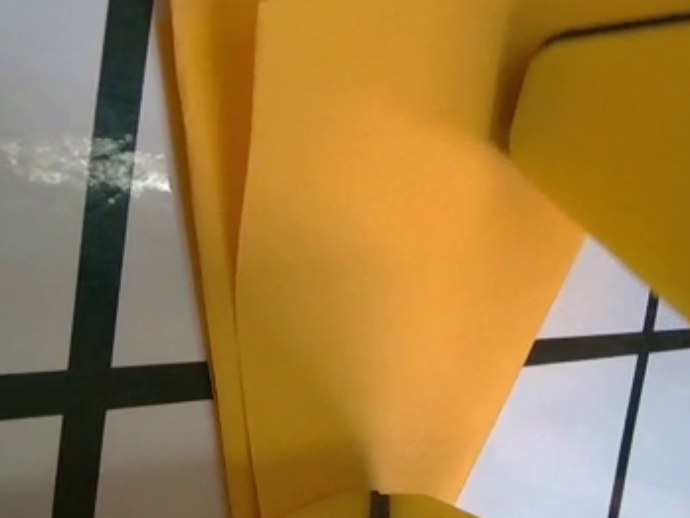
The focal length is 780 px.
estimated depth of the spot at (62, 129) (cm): 6.4
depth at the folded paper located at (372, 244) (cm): 8.8
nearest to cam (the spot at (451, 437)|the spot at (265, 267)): spot at (265, 267)
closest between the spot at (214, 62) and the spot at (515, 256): spot at (214, 62)
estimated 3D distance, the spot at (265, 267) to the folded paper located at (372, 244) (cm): 1.4
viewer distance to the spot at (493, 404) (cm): 10.8
